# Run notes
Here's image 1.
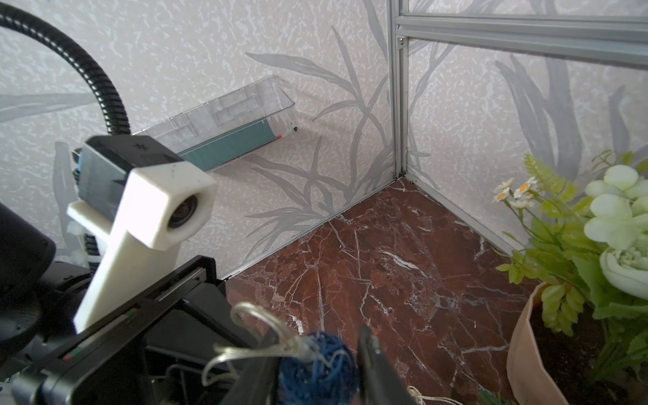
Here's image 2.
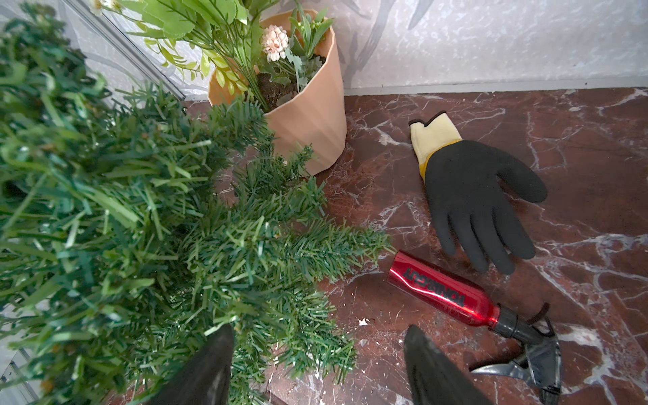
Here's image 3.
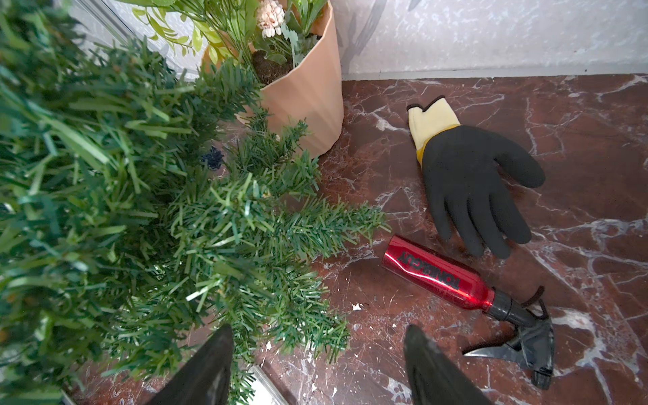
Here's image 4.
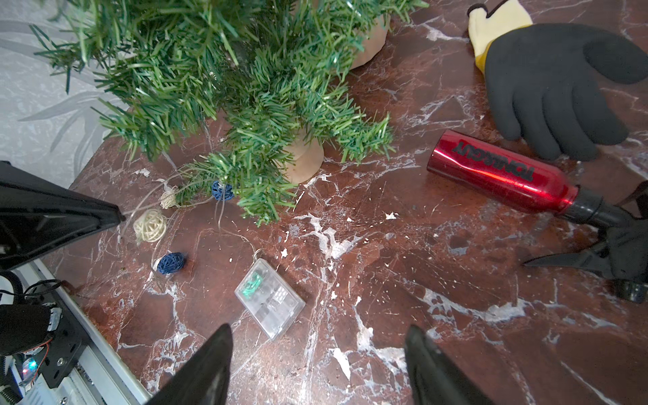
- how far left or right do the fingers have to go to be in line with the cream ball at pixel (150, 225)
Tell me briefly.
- About 29.6 centimetres left.
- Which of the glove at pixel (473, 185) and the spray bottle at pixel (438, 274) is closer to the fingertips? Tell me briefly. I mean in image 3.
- The spray bottle, it's closer.
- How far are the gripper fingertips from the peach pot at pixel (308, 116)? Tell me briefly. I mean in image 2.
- Around 26.1 centimetres to the peach pot at pixel (308, 116).
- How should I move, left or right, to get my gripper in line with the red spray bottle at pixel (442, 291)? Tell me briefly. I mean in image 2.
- Should be right.
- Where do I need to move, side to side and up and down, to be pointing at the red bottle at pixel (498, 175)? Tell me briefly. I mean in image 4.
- That's 17.4 centimetres right and 1.4 centimetres up.
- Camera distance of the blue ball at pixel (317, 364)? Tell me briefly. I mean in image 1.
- The camera is 7.9 centimetres from the blue ball at pixel (317, 364).
